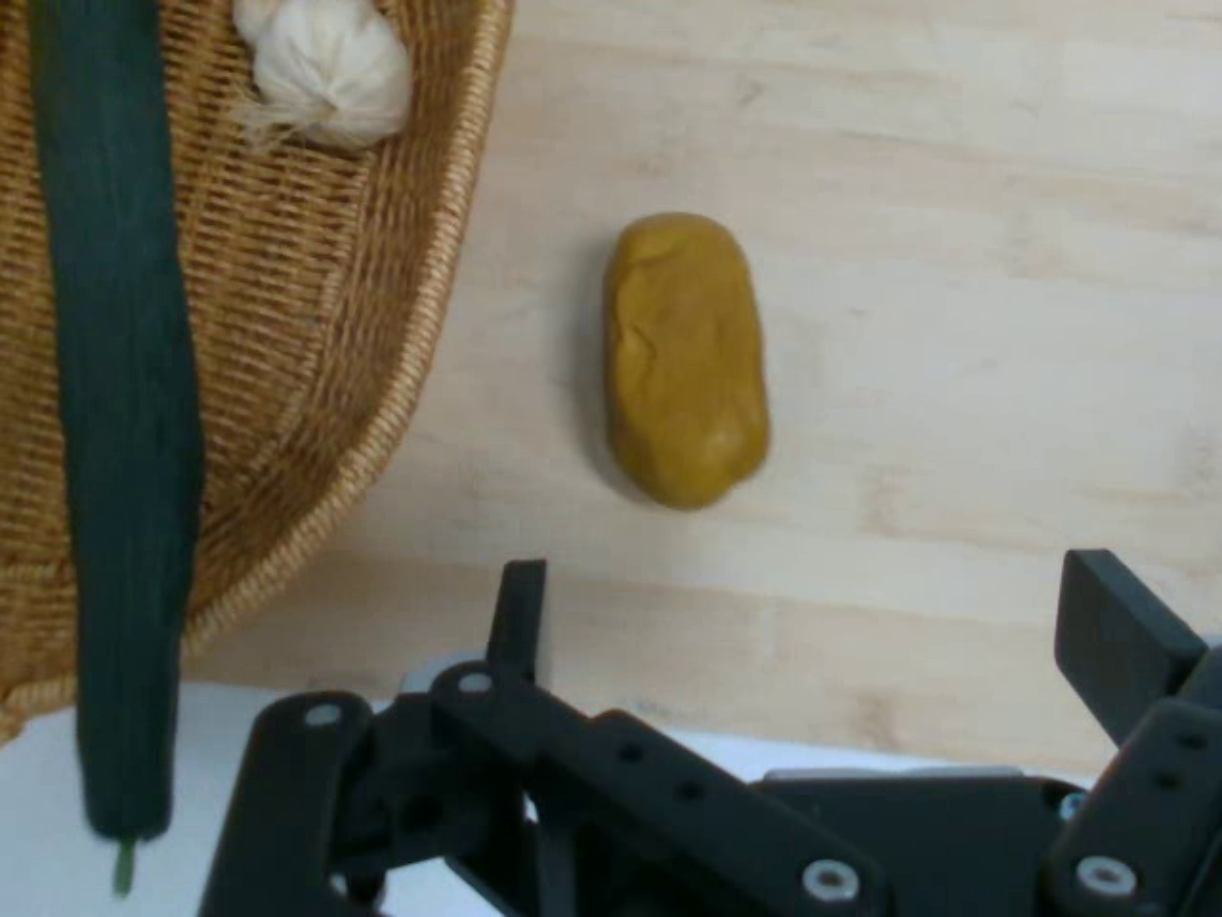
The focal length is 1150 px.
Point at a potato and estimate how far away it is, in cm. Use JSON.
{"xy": [688, 360], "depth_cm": 34.5}
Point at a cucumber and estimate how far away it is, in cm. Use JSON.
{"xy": [121, 423], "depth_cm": 30.6}
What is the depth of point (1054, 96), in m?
0.425
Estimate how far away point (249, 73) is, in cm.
40.5
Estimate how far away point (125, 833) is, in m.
0.262
